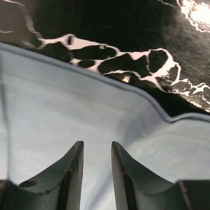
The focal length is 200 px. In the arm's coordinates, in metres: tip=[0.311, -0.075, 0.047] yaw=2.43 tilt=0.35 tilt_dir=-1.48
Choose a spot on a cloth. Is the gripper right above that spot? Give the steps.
Cloth: pixel (35, 113)
Spot straight below the gripper: (107, 118)
Offset right in the image ≈ -0.070 m
Offset up in the image ≈ -0.005 m (as if seen from straight overhead; perspective puts the point's pixel above the landing spot)
Image right, in the arm's axes = (cos(yaw), sin(yaw)) = (cos(2.43), sin(2.43)) = (-0.757, 0.653)
Image up, in the arm's axes = (-sin(yaw), cos(yaw)) = (-0.653, -0.757)
Move = offset right * image right + offset up * image up = -0.070 * (-0.757, 0.653) + (-0.005) * (-0.653, -0.757) = (0.056, -0.042) m
New position = tip + move = (0.311, -0.075) + (0.056, -0.042) = (0.367, -0.117) m
Length of the move = sqrt(0.056^2 + (-0.042)^2) = 0.070 m
Lined up (within 0.02 m)? 0.070 >= 0.02, so no
